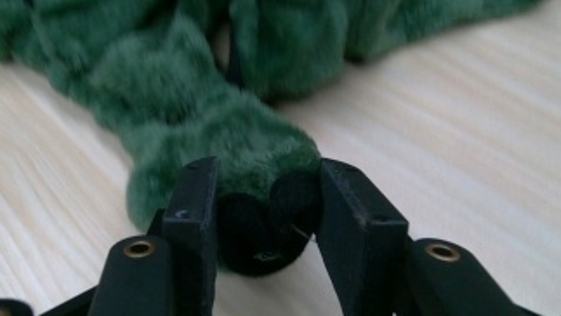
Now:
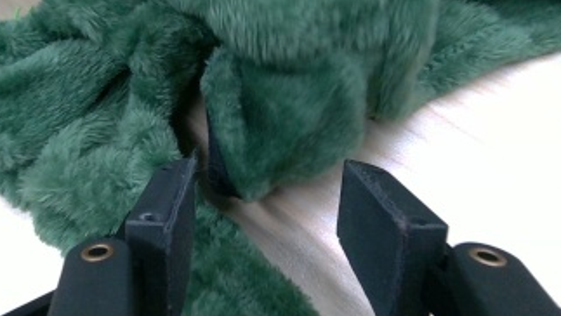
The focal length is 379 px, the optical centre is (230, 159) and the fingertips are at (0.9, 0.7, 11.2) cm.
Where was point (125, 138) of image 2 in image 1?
[172, 44]
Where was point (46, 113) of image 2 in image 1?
[108, 26]
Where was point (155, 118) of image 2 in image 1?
[195, 30]
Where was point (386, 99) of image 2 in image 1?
[362, 36]
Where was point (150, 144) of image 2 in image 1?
[190, 46]
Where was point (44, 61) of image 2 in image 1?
out of view
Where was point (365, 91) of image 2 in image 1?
[347, 26]
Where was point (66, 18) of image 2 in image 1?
out of view
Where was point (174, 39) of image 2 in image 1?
out of view
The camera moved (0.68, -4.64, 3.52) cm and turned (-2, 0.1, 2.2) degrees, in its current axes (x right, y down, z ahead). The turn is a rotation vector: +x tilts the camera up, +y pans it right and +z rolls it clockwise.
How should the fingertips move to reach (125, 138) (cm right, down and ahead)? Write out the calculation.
Same point in image 1: (172, 44)
Lens distortion: small
Corrected for the turn = (172, 44) rotated by (2, -0.1, -2.2) degrees = (166, 32)
Parallax in y = 32 − 138 = -106 px
Pixels from centre = 32 − 159 = -127 px
Depth = (focal length × move down − pixels from centre × move ahead) / parallax = (379 × (-4.64) − (-127) × 3.52) / (-106) = (-1758.56 − (-447.04)) / (-106) = -1311.52 / (-106) = 12.4 cm
Right of the camera = (x − centre x) × depth / focal length = (125 − 230) × 12.4 / 379 = -3.4 cm
Down from the camera = (y − centre y) × depth / focal length = (138 − 159) × 12.4 / 379 = -0.7 cm
From the fingertips = (right, down, depth) − fingertips = (-3.4, -0.7, 12.4) − (0.9, 0.7, 11.2) = (-4.3, -1.4, 1.2) cm
Between the fingers? no
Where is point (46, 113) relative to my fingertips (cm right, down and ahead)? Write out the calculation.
Same point in image 1: (108, 26)
Lens distortion: small
Corrected for the turn = (108, 26) rotated by (2, -0.1, -2.2) degrees = (100, 16)
Parallax in y = 16 − 113 = -97 px
Pixels from centre = 16 − 159 = -143 px
Depth = (focal length × move down − pixels from centre × move ahead) / parallax = (379 × (-4.64) − (-143) × 3.52) / (-97) = (-1758.56 − (-503.36)) / (-97) = -1255.2 / (-97) = 12.9 cm
Right of the camera = (x − centre x) × depth / focal length = (46 − 230) × 12.9 / 379 = -6.3 cm
Down from the camera = (y − centre y) × depth / focal length = (113 − 159) × 12.9 / 379 = -1.6 cm
From the fingertips = (right, down, depth) − fingertips = (-6.3, -1.6, 12.9) − (0.9, 0.7, 11.2) = (-7.2, -2.3, 1.7) cm
Between the fingers? no
